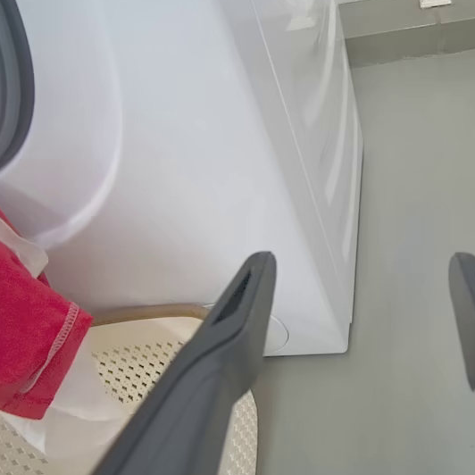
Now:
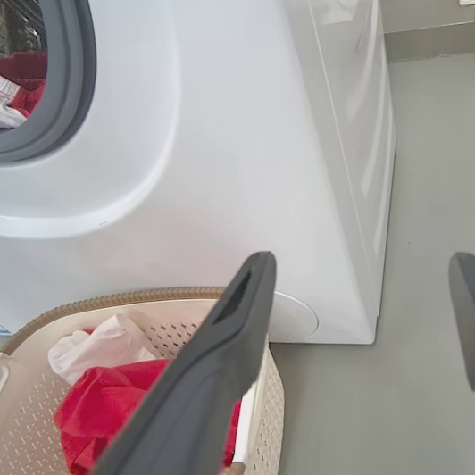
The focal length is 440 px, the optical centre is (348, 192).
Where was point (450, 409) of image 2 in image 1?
[426, 414]
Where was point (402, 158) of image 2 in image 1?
[370, 162]
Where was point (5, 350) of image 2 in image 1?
out of view
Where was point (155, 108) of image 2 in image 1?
[99, 121]
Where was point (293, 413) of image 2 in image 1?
[266, 430]
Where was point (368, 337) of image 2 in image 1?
[341, 346]
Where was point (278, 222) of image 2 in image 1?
[237, 234]
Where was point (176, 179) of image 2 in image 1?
[126, 195]
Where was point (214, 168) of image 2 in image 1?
[165, 181]
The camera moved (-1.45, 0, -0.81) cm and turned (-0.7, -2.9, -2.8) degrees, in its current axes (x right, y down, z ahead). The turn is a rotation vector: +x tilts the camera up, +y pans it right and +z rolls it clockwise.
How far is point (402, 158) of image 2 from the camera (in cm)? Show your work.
Same point in image 1: (370, 162)
Lens distortion: small
Without the rotation = (370, 162) rotated by (0.7, 2.9, 2.8) degrees = (394, 158)
Disparity in x = 394 − 402 = -8 px, too small to triangulate
Depth ≈ 74.3 cm
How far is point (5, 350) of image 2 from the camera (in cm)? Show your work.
Same point in image 1: out of view, so can't triangulate
Depth ≈ 43.1 cm
